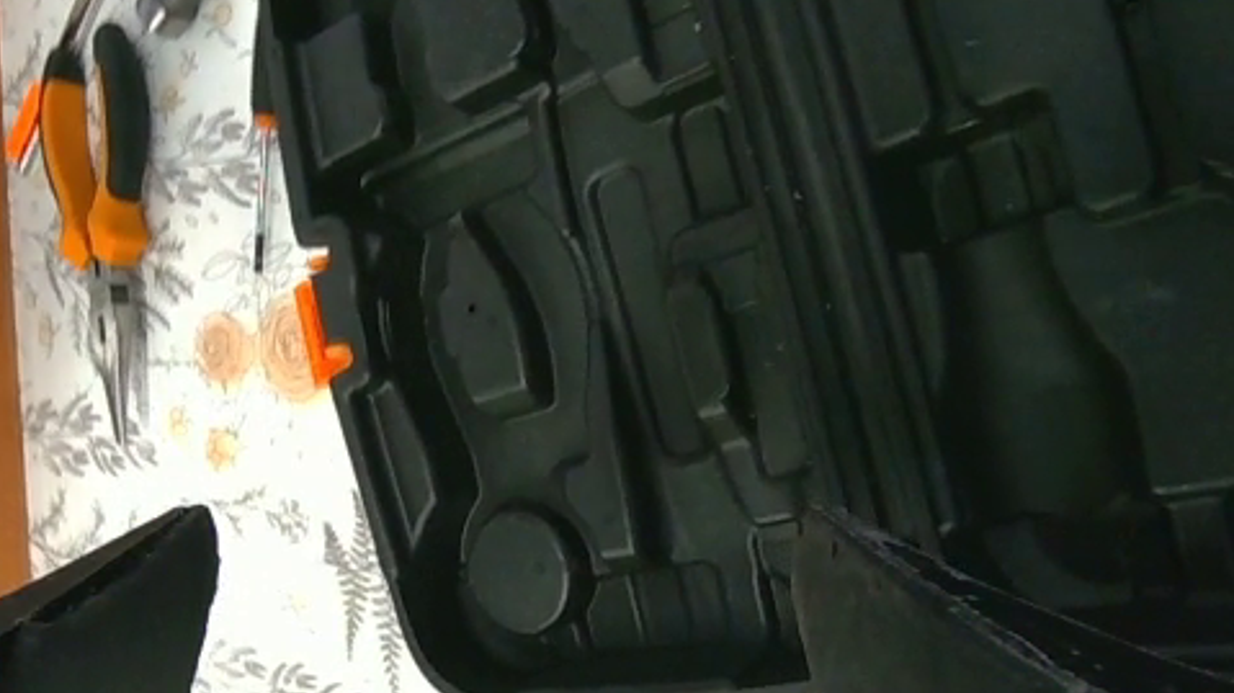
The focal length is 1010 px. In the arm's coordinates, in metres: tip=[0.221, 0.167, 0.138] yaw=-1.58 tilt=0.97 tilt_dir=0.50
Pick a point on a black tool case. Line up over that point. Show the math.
Black tool case: at (774, 148)
Going straight down, the gripper lands at: (780, 458)
Gap right in the image: about 0.002 m
Gap up in the image: about 0.071 m
Image right, in the arm's axes = (cos(yaw), sin(yaw)) = (cos(-1.58), sin(-1.58)) = (-0.009, -1.000)
Image up, in the arm's axes = (-sin(yaw), cos(yaw)) = (1.000, -0.009)
Move = gap right * image right + gap up * image up = 0.002 * (-0.009, -1.000) + 0.071 * (1.000, -0.009) = (0.071, -0.003) m
New position = tip + move = (0.221, 0.167) + (0.071, -0.003) = (0.292, 0.164) m
Length of the move = sqrt(0.071^2 + (-0.003)^2) = 0.071 m
Already lined up (within 0.02 m)? 0.071 >= 0.02, so no
